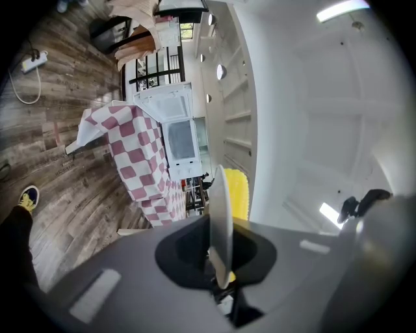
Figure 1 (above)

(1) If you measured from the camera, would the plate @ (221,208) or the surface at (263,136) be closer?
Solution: The plate @ (221,208).
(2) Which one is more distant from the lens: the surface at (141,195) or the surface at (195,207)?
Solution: The surface at (195,207).
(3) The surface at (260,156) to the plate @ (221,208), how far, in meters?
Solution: 2.02 meters.
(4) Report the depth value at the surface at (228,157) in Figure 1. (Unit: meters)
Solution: 5.99 meters.
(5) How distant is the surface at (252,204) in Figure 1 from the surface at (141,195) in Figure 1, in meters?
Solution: 2.49 meters.
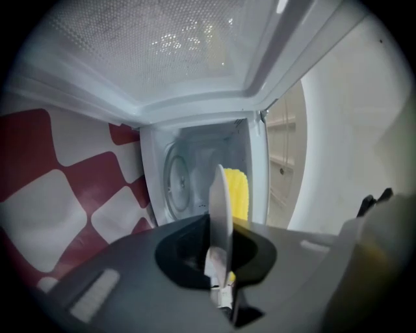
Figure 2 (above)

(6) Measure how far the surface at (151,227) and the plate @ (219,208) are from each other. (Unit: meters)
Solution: 0.20 meters.
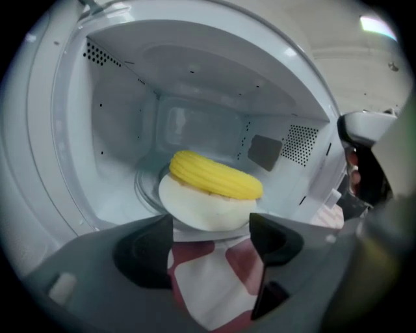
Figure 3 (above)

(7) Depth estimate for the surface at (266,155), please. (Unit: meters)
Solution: 0.21 meters.
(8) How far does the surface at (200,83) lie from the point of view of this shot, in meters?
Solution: 0.17 meters.
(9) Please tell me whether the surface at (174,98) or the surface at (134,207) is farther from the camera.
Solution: The surface at (174,98).
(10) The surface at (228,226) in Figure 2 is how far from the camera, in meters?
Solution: 0.08 meters.
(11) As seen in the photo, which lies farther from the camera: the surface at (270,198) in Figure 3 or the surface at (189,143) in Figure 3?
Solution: The surface at (189,143) in Figure 3.
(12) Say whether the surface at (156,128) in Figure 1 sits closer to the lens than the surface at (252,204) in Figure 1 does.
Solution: Yes.
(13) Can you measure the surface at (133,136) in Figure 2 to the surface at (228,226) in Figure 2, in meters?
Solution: 0.22 meters.
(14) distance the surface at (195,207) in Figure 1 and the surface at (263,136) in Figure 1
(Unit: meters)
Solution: 1.95 meters.
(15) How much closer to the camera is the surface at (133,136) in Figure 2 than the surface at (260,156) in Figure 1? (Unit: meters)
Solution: 1.66 meters.
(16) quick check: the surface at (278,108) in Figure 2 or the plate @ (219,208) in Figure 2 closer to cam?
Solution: The plate @ (219,208) in Figure 2.
